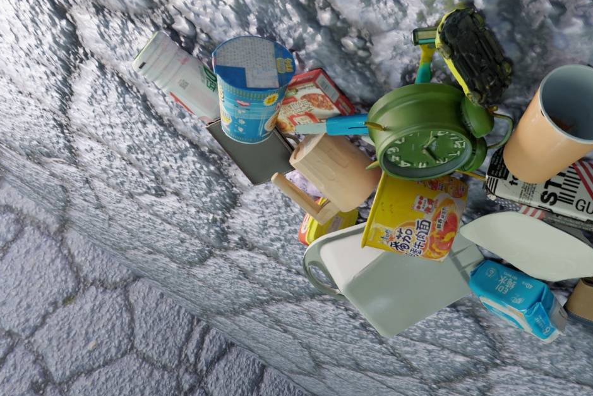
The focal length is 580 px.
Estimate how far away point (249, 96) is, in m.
0.67
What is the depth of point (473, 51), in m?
0.53
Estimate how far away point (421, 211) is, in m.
0.70
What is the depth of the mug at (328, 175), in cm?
81.3
